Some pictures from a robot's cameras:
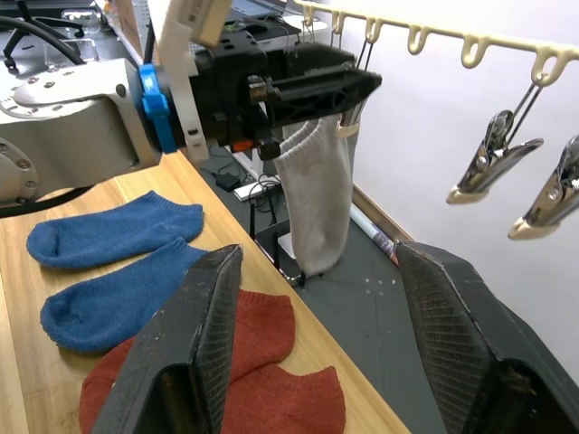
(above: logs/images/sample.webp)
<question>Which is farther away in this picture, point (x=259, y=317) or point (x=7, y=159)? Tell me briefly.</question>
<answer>Farther: point (x=259, y=317)</answer>
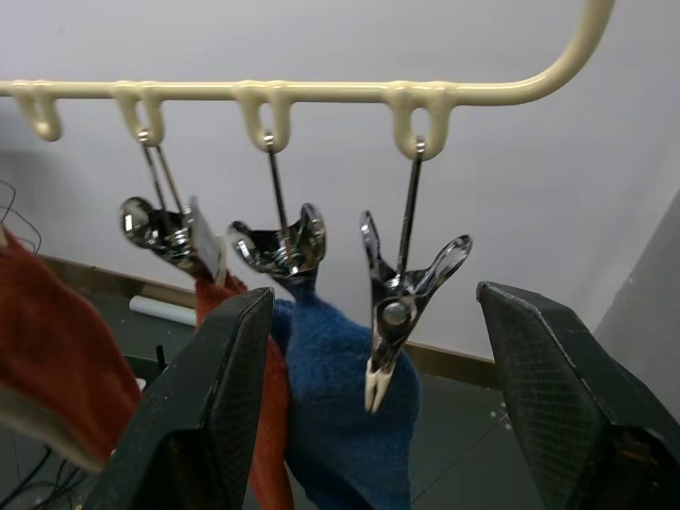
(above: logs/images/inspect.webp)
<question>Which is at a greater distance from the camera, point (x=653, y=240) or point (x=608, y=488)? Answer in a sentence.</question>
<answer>The more distant is point (x=653, y=240).</answer>
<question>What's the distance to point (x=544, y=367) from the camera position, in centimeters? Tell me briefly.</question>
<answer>About 7.5cm from the camera.</answer>
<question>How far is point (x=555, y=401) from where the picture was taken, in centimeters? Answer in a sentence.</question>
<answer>The camera is 7.2cm from point (x=555, y=401).</answer>
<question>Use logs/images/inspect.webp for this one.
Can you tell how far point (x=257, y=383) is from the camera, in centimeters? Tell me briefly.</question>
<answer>About 8.6cm from the camera.</answer>
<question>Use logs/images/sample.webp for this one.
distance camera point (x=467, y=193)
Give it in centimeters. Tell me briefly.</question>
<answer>Depth: 23.5cm.</answer>
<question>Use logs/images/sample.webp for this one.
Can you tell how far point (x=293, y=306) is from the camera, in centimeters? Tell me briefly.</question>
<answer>Estimated at 34.4cm.</answer>
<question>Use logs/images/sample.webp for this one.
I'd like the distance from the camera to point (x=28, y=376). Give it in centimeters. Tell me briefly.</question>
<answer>Maybe 27.3cm.</answer>
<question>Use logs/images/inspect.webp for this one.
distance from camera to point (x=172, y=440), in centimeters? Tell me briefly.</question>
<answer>Roughly 5.9cm.</answer>
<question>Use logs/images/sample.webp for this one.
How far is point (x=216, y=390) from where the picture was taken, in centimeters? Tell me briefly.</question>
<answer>Depth: 6.9cm.</answer>
